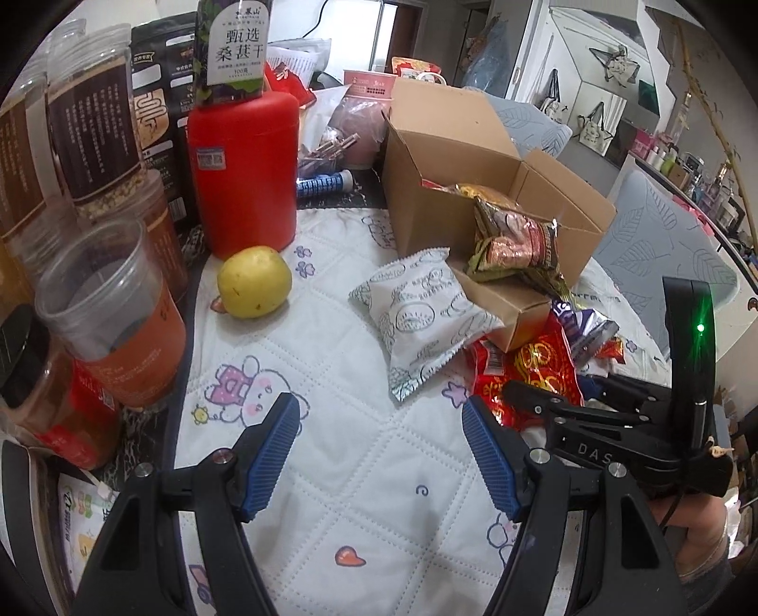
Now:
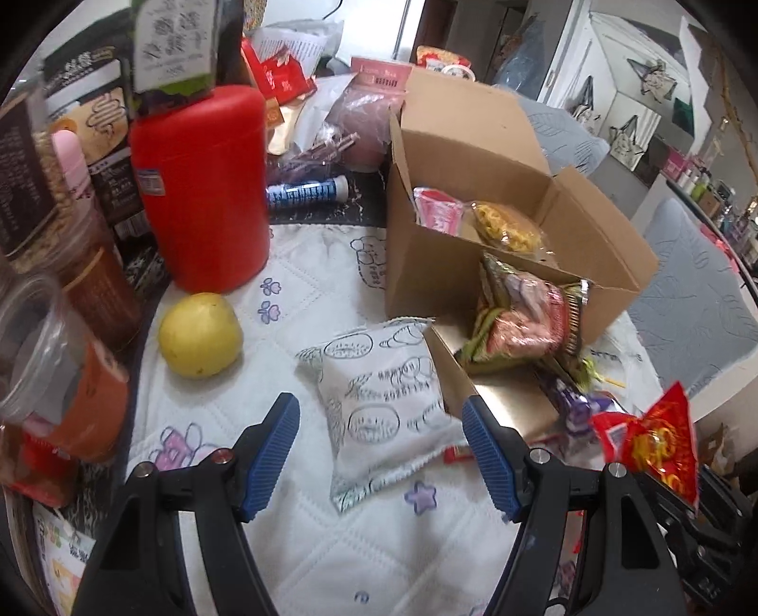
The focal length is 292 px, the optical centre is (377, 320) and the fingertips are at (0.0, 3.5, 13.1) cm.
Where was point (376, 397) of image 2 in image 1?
[413, 297]
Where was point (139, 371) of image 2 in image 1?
[194, 320]
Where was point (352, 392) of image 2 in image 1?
[395, 299]
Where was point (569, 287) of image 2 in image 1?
[542, 223]
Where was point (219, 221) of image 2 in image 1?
[264, 195]
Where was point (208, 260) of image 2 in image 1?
[250, 229]
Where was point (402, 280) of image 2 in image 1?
[413, 236]
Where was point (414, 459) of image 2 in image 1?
[452, 345]
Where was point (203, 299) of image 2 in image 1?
[259, 248]
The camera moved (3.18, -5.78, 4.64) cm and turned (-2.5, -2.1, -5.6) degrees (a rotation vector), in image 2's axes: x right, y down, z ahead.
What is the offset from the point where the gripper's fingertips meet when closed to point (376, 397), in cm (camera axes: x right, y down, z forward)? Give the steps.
Match in image 1: (413, 297)
Lens distortion: small
With the camera's turn undone = (413, 297) rotated by (2.5, 2.1, 5.6) degrees = (427, 288)
Parallax in y = 288 - 397 = -109 px
Pixels from centre = 288 - 320 = -32 px
Depth = (focal length · move down - pixels from centre · move ahead) / parallax = (292 · (-5.78) - (-32) · 4.64) / (-109) = (-1687.76 - (-148.48)) / (-109) = -1539.28 / (-109) = 14.1 cm
Right of the camera = (x - centre x) · depth / focal length = (376 - 377) · 14.1 / 292 = 0.0 cm
Down from the camera = (y - centre y) · depth / focal length = (397 - 320) · 14.1 / 292 = 3.7 cm
From the fingertips = (right, down, depth) - fingertips = (0.0, 3.7, 14.1) - (0.0, 3.5, 13.1) = (0.0, 0.2, 1.0) cm
Between the fingers? maybe
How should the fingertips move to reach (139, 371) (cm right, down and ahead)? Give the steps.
Match in image 1: (194, 320)
Lens distortion: too large to triangulate
Depth by eye ≈ 15.0 cm
Right of the camera ≈ -16.5 cm
Down from the camera ≈ 3.5 cm
From the fingertips = (right, down, depth) - fingertips = (-16.5, 3.5, 15.0) - (0.0, 3.5, 13.1) = (-16.5, 0.0, 1.9) cm
Between the fingers? no
